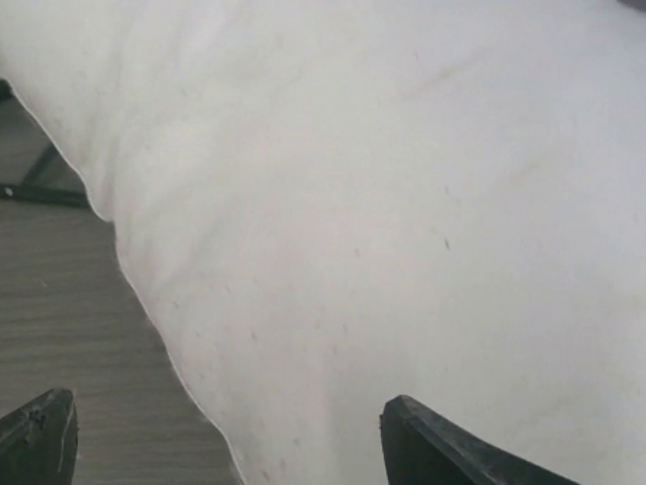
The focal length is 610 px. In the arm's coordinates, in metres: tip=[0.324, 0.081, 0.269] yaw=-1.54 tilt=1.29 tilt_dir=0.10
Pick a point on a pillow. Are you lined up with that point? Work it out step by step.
Pillow: at (495, 227)
Going straight down, the gripper lands at: (294, 476)
Error right in the image ≈ 0.081 m
Error up in the image ≈ 0.078 m
Image right, in the arm's axes = (cos(yaw), sin(yaw)) = (cos(-1.54), sin(-1.54)) = (0.031, -1.000)
Image up, in the arm's axes = (-sin(yaw), cos(yaw)) = (1.000, 0.031)
Move = error right * image right + error up * image up = 0.081 * (0.031, -1.000) + 0.078 * (1.000, 0.031) = (0.081, -0.079) m
Target = tip + move = (0.324, 0.081) + (0.081, -0.079) = (0.405, 0.002) m
Distance to move = sqrt(0.081^2 + (-0.079)^2) = 0.113 m
Lined up (within 0.02 m)? 0.113 >= 0.02, so no
